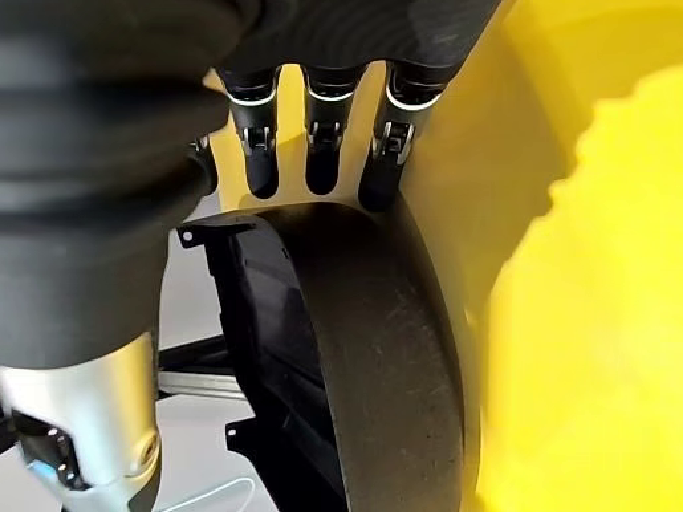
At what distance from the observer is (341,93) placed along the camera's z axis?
0.400 ft

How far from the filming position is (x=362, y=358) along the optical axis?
0.435 feet

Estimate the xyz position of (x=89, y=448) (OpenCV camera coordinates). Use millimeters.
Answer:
(-44, 34, 69)

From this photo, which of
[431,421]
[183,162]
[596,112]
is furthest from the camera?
[431,421]

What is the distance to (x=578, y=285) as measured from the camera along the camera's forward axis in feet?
0.32

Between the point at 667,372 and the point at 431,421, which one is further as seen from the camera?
the point at 431,421

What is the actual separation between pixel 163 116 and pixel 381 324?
0.10 meters

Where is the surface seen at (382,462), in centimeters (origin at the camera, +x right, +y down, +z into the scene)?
(1.2, 6.4, 13.0)

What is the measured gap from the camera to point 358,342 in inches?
5.27

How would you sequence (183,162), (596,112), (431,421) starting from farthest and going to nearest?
(431,421) > (596,112) > (183,162)

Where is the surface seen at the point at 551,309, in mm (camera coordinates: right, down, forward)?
(50, 13, 106)

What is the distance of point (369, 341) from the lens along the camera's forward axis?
0.445 ft

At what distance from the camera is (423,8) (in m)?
0.08

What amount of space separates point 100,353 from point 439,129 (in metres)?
0.11

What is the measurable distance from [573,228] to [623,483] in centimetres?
5.9

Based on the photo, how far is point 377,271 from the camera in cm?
15.0

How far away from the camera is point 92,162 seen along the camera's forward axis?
0.04 metres

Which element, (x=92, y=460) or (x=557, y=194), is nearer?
(x=92, y=460)

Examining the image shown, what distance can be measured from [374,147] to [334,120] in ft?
0.05

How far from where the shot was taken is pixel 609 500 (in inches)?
4.10

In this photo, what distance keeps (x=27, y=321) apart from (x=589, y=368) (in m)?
0.11

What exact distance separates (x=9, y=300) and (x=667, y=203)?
10.4cm

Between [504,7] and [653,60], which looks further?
[504,7]
